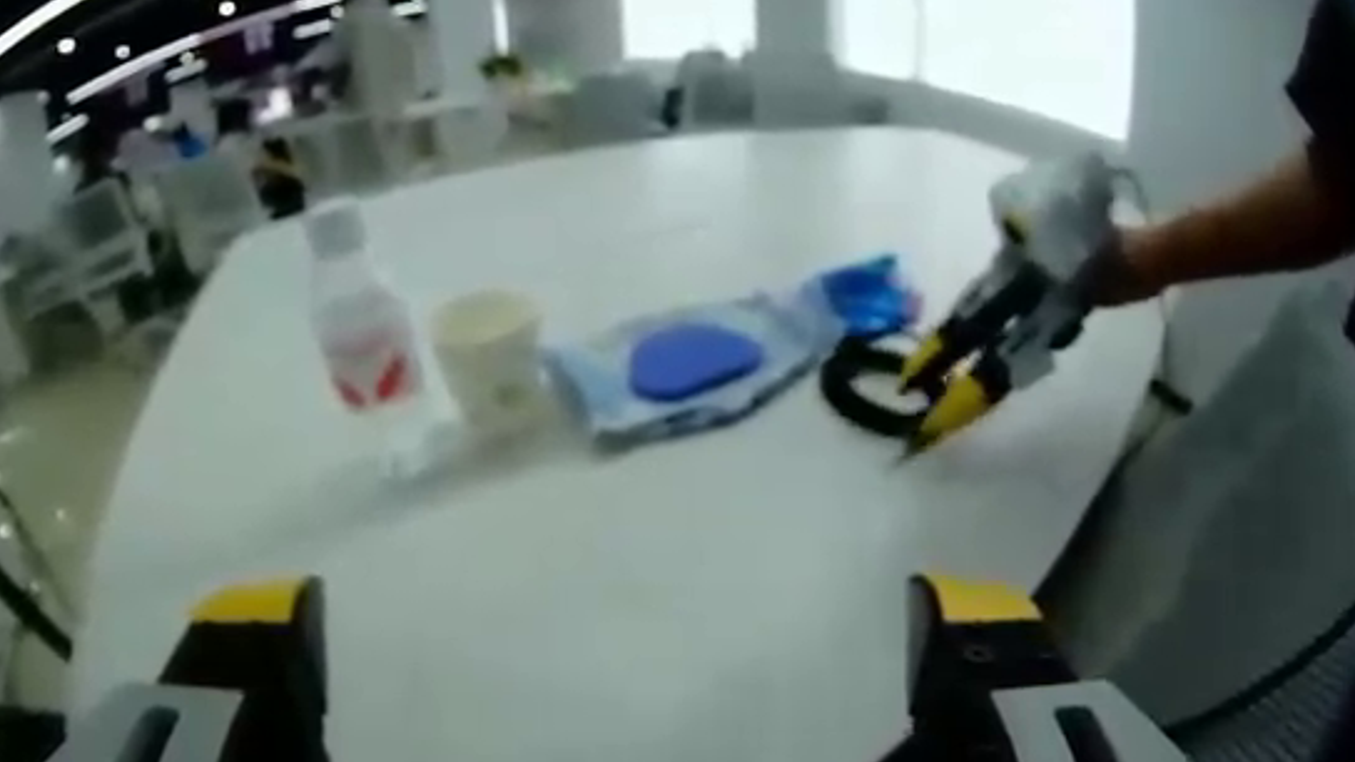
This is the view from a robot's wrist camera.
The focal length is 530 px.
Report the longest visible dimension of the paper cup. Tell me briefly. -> About 9.7 cm.
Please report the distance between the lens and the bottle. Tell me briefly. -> Depth: 26.5 cm.
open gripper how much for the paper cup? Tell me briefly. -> Looks like 5.9 cm.
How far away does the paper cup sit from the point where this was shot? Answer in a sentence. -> It's roughly 30.8 cm from the lens.
